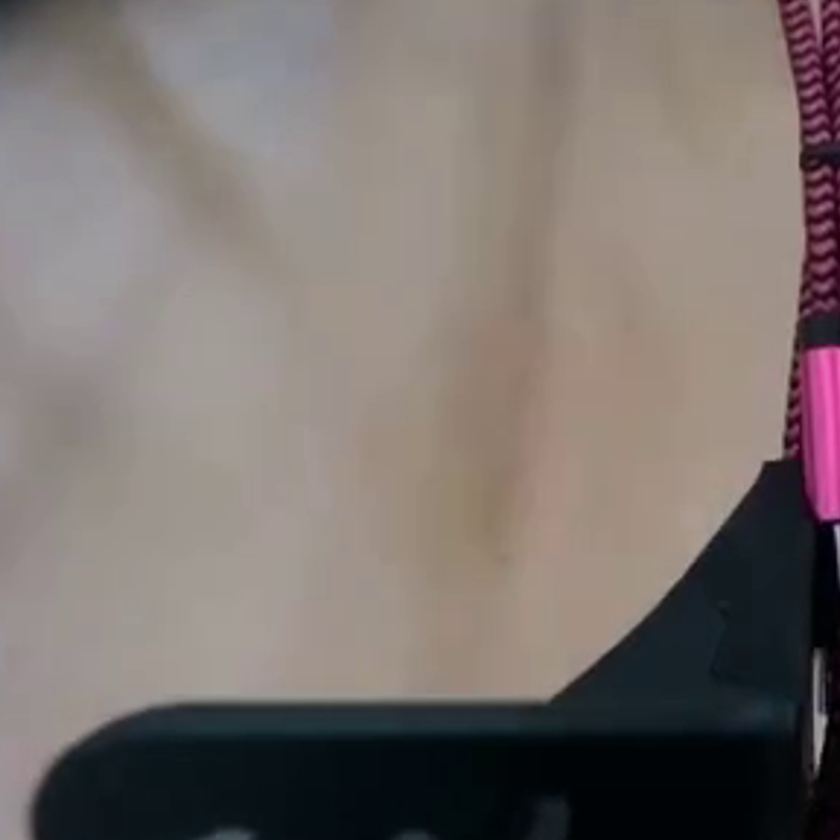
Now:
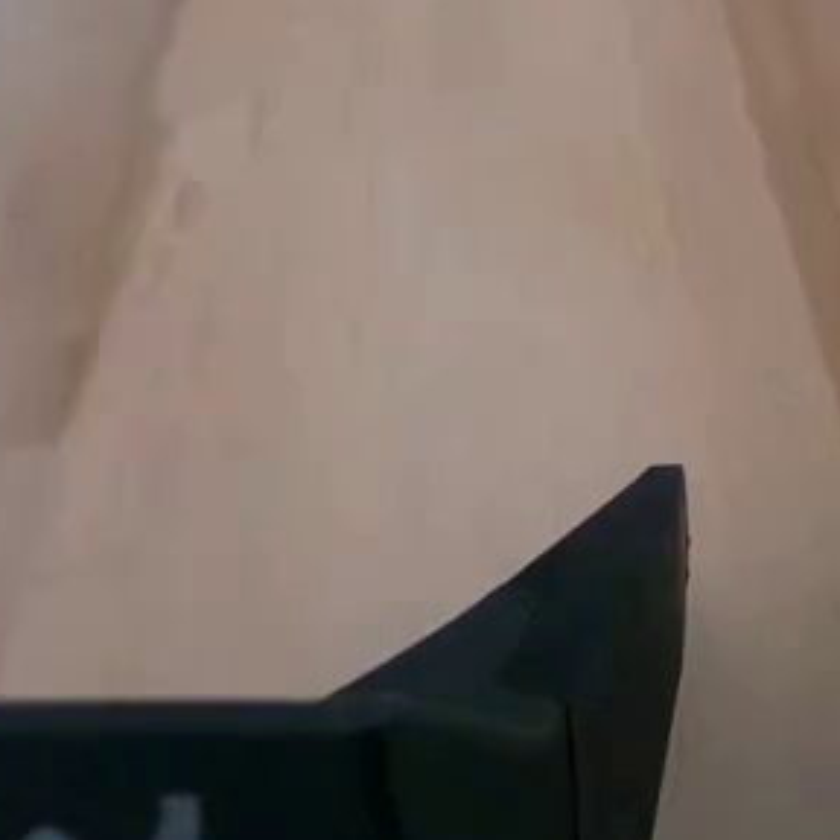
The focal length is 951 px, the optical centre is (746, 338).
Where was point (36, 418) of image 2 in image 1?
[472, 505]
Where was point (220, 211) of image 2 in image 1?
[584, 342]
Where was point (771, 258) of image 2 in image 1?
out of view
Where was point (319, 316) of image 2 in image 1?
[671, 418]
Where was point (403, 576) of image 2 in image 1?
hidden
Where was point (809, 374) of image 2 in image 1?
out of view
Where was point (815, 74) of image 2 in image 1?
out of view
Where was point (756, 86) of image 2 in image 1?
out of view
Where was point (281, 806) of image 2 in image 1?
on the gripper
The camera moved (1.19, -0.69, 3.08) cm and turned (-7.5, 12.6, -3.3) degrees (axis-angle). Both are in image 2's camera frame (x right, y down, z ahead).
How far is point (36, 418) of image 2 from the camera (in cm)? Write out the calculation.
Same point in image 1: (472, 505)
Lens distortion: small
With the camera's turn undone = (472, 505) rotated by (7.5, -12.6, 3.3) degrees = (225, 365)
Shift in x = 225 - 36 = 189 px
Pixels from centre = 225 - 746 = -521 px
Depth = (focal length · move right - pixels from centre · move ahead) / shift = (951 · 1.19 - (-521) · 3.08) / 189 = (1131.69 - (-1604.68)) / 189 = 2736.37 / 189 = 14.5 cm
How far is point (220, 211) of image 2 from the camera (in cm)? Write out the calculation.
Same point in image 1: (584, 342)
Lens distortion: small
With the camera's turn undone = (584, 342) rotated by (7.5, -12.6, 3.3) degrees = (358, 196)
Shift in x = 358 - 220 = 138 px
Pixels from centre = 358 - 746 = -388 px
Depth = (focal length · move right - pixels from centre · move ahead) / shift = (951 · 1.19 - (-388) · 3.08) / 138 = (1131.69 - (-1195.04)) / 138 = 2326.73 / 138 = 16.9 cm
